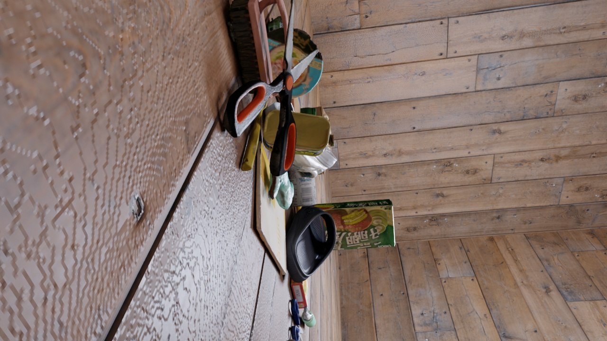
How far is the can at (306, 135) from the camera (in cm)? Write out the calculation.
Opposite edges: (262, 127), (330, 137)
Physical size parallel to the image plane ≈ 10.5 cm
Apparent size = √((330 − 262)² + (137 − 127)²) = 69 px
Focal length ≈ 440 px
Distance = focal length × physical size ÷ apparent size = 440 × 10.5 ÷ 69 = 67.0 cm
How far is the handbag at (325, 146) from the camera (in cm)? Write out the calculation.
Opposite edges: (318, 106), (316, 176)
Physical size parallel to the image plane ≈ 21.2 cm
Apparent size = √((318 − 316)² + (176 − 106)²) = 70 px
Distance = focal length × physical size ÷ apparent size = 440 × 21.2 ÷ 70 = 133.3 cm
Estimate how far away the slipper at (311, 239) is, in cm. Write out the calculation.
Opposite edges: (302, 206), (302, 281)
Physical size parallel to the image plane ≈ 15.4 cm
Apparent size = 281 − 206 = 75 px
Distance = focal length × physical size ÷ apparent size = 440 × 15.4 ÷ 75 = 90.3 cm
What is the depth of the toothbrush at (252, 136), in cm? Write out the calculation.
Opposite edges: (261, 109), (245, 170)
Physical size parallel to the image plane ≈ 8.9 cm
Apparent size = √((261 − 245)² + (170 − 109)²) = 63 px
Distance = focal length × physical size ÷ apparent size = 440 × 8.9 ÷ 63 = 62.2 cm
